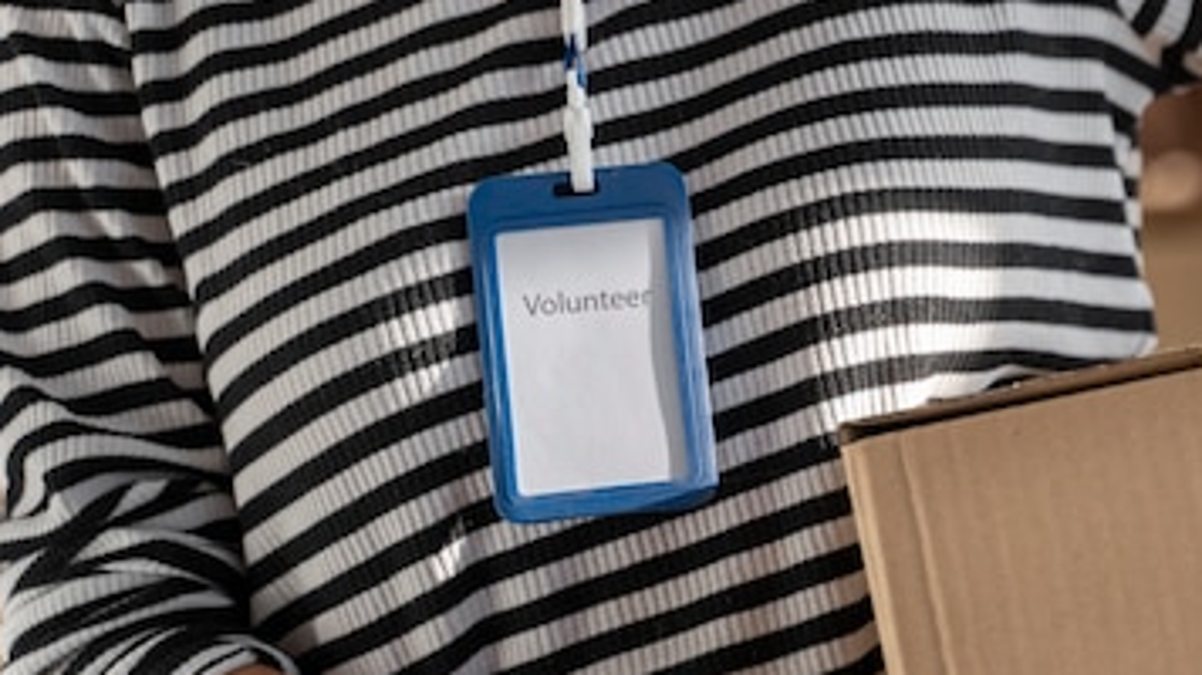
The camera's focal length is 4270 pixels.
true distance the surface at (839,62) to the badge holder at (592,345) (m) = 0.13
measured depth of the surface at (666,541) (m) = 1.42
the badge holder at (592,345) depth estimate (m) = 1.43
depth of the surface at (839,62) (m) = 1.45
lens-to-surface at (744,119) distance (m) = 1.45
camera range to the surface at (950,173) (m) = 1.45
